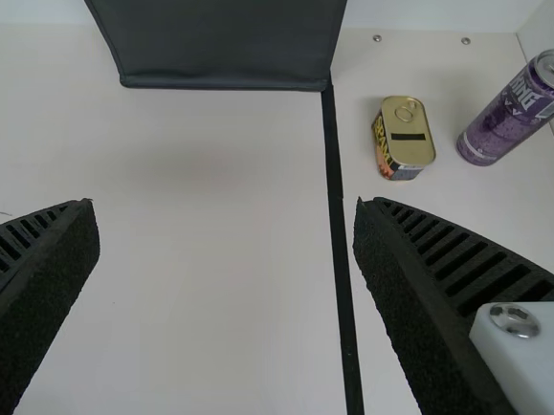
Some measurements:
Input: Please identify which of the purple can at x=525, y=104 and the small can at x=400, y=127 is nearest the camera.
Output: The purple can.
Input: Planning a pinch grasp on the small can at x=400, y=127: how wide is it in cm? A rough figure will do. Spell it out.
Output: Seven centimetres.
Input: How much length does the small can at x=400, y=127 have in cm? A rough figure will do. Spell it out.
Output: Eleven centimetres.
